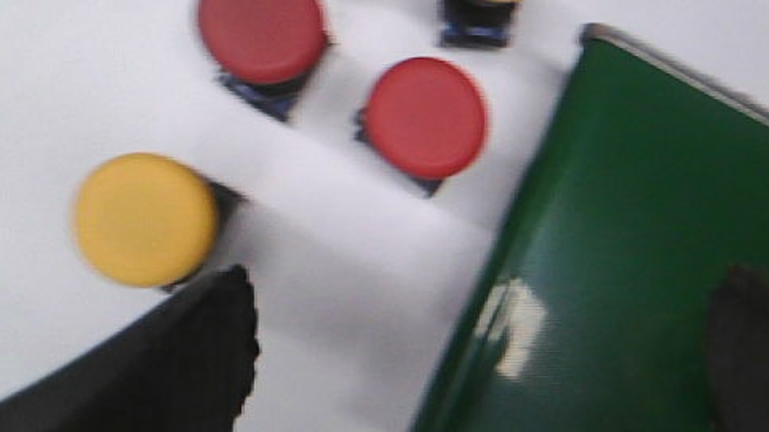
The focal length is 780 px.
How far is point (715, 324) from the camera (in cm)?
11.5
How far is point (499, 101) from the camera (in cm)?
32.3
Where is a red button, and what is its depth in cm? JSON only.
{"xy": [258, 12], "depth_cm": 23.5}
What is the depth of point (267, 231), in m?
0.300
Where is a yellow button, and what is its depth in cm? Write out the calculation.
Pixel: (144, 220)
Edges: (146, 154), (146, 285)
Size in pixels = 285 - 154 = 131 px
True size ≈ 3.7 cm
Depth = focal length × true size / size in pixels = 780 × 3.7 / 131 = 22.0 cm
